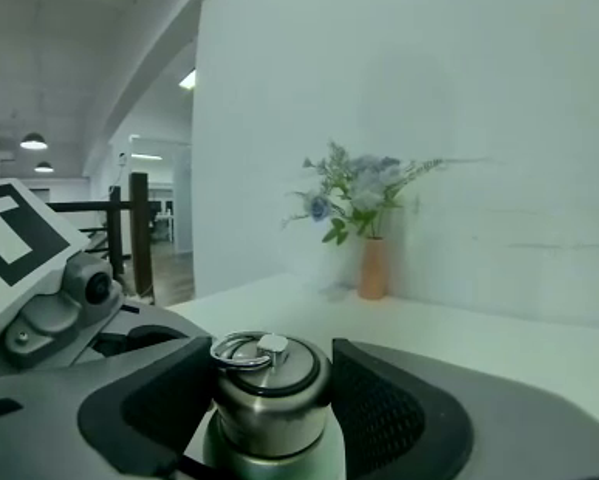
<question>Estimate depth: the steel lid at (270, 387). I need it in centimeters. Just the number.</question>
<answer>8.7</answer>
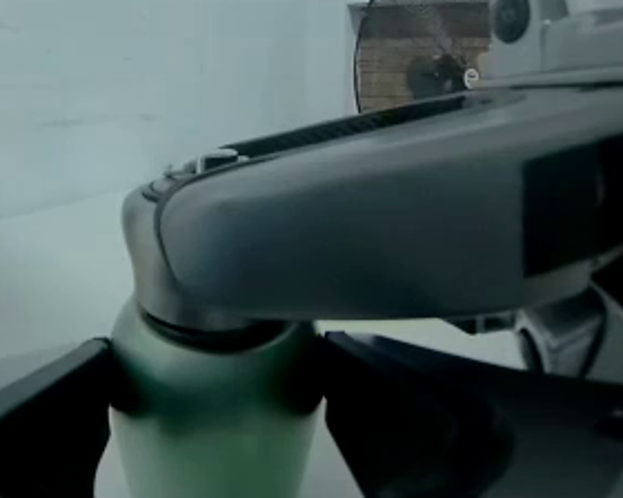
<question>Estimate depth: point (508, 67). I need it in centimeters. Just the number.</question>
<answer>10.6</answer>
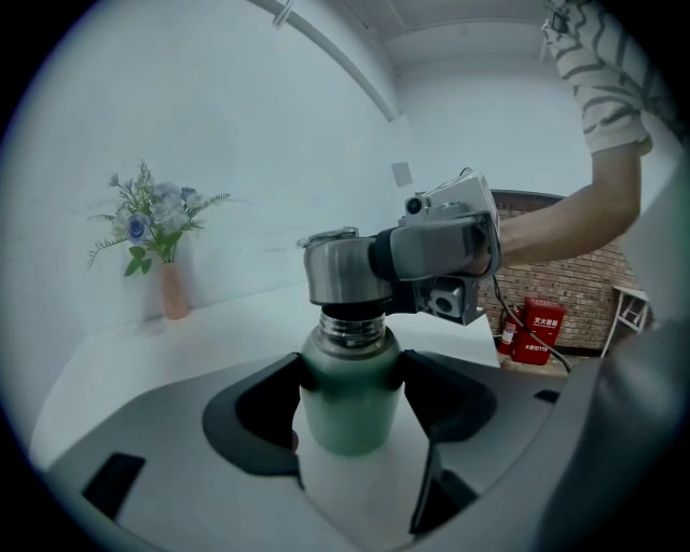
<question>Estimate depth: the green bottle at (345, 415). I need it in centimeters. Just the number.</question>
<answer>8.8</answer>
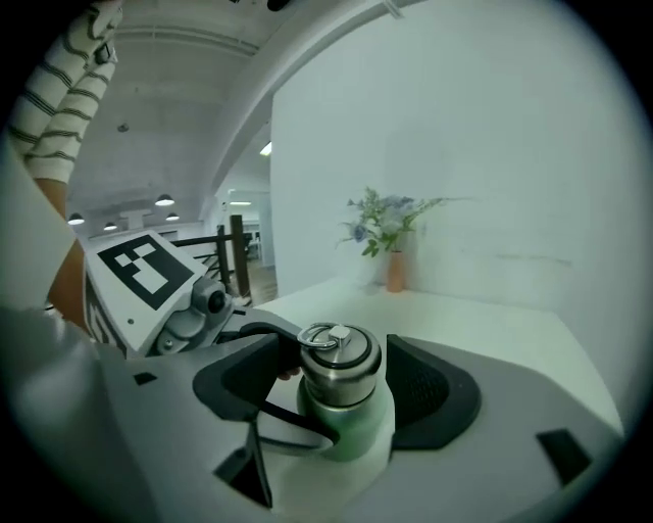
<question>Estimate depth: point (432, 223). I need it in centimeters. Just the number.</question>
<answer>40.1</answer>
